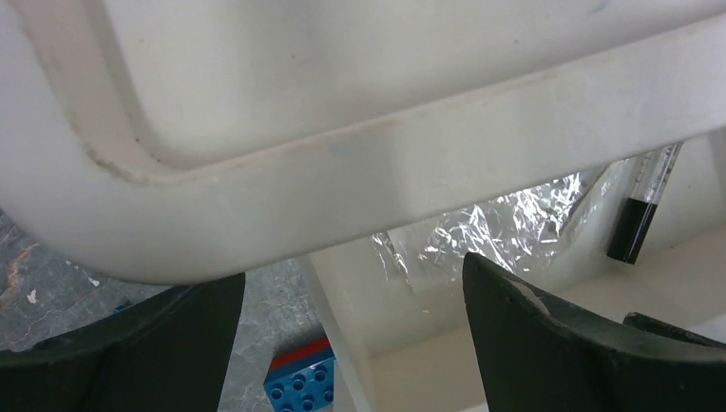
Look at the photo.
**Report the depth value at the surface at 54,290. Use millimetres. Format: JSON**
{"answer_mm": 300}

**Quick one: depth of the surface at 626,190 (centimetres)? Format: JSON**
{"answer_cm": 23}

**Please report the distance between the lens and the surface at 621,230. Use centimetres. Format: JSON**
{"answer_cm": 24}

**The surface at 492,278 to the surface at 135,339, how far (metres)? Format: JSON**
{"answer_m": 0.09}

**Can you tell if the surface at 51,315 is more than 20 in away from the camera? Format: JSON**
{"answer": false}

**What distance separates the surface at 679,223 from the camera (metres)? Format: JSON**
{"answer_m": 0.24}

